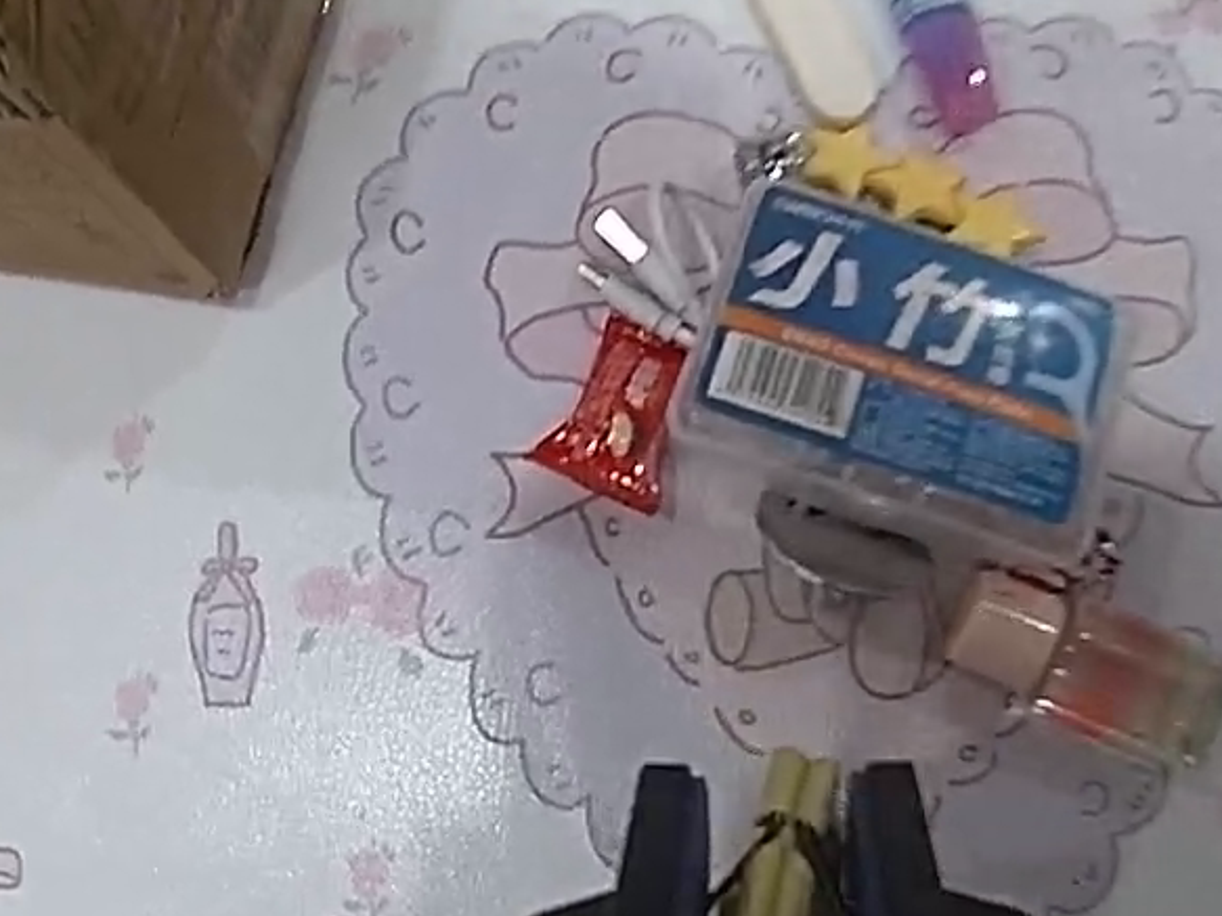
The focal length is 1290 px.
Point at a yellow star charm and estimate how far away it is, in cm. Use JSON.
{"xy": [925, 185], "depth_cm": 28.2}
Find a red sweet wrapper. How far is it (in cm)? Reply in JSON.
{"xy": [611, 416], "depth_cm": 26.3}
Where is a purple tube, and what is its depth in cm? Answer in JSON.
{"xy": [935, 17], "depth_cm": 28.2}
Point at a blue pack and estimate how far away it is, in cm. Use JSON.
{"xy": [904, 363], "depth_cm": 24.0}
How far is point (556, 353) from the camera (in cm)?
27.9
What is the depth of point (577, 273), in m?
0.282
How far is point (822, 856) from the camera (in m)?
0.119
